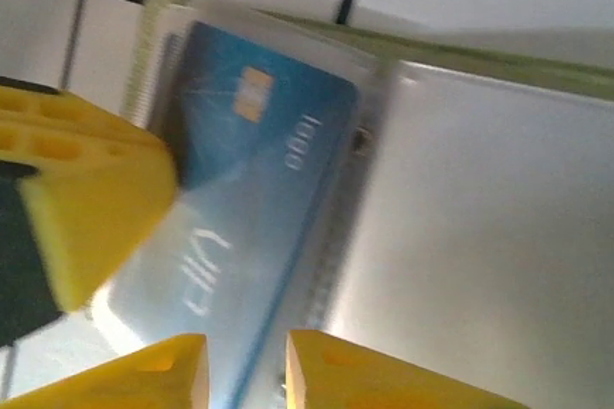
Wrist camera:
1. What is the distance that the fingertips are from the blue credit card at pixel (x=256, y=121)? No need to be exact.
roughly 5 cm
